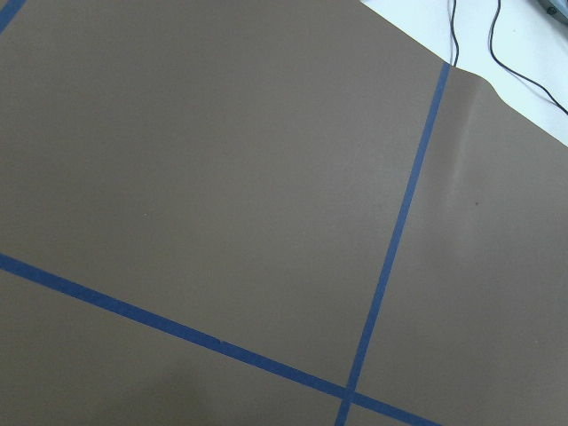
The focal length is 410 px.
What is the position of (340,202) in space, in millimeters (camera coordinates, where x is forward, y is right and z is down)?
(416, 57, -12)

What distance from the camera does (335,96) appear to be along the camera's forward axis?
1.429ft

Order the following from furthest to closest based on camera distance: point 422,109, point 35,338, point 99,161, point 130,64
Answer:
1. point 422,109
2. point 130,64
3. point 99,161
4. point 35,338

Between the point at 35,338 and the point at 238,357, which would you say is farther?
the point at 238,357

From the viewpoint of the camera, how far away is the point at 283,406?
359 mm

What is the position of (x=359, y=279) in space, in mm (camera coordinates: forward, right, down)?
(409, 75, 64)

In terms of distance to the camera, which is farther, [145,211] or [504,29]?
[504,29]

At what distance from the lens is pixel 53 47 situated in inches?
13.40

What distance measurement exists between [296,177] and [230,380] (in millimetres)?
194

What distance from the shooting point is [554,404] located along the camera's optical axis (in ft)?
1.559

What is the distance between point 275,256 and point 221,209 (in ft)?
0.216

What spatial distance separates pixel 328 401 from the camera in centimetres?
37.6

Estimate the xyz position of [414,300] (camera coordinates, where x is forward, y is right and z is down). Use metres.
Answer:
(0.428, 0.136, 0.089)

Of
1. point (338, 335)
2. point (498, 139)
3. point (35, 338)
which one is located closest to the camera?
point (35, 338)

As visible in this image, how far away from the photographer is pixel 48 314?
30.6 centimetres

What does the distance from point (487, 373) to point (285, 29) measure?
42.6 centimetres

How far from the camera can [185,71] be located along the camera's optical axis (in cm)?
37.9

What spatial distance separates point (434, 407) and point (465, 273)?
0.477 feet

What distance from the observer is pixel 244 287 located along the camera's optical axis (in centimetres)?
36.5

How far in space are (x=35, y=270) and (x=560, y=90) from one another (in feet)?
2.881

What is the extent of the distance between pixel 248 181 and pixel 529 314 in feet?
1.212

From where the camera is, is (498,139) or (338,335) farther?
(498,139)

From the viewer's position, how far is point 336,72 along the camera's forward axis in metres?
0.442
